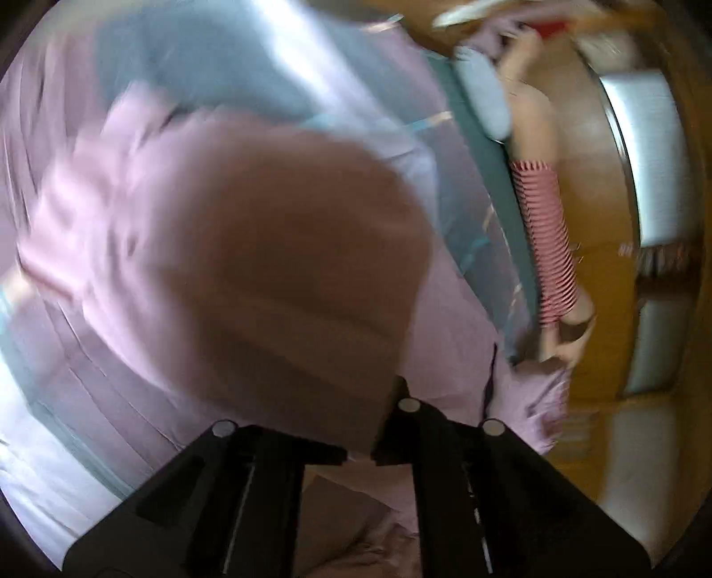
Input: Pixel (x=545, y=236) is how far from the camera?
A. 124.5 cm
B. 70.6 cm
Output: B
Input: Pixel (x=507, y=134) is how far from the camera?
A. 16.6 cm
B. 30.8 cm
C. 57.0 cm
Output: C
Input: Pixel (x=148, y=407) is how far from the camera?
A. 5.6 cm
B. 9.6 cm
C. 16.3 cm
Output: B
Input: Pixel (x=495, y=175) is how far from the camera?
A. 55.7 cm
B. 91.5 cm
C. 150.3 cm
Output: A
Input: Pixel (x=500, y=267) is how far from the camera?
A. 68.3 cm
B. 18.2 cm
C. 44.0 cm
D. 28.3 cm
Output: C
